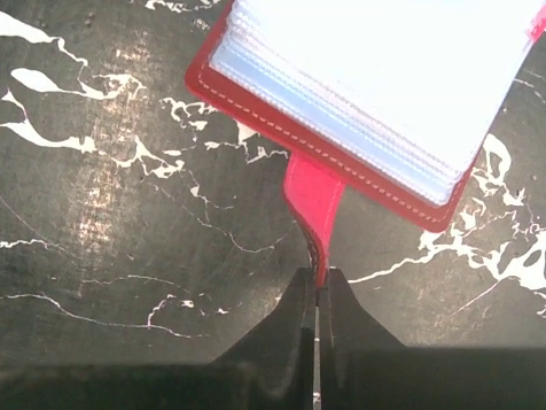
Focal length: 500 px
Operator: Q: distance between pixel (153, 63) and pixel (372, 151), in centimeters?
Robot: about 8.4 cm
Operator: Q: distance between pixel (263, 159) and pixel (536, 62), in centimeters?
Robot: about 11.5 cm
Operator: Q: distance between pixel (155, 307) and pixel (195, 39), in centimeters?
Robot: about 10.2 cm
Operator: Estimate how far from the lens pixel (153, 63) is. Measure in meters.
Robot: about 0.183 m
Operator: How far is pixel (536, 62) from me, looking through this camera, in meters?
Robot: about 0.188 m
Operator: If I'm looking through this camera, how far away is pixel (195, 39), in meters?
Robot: about 0.182 m
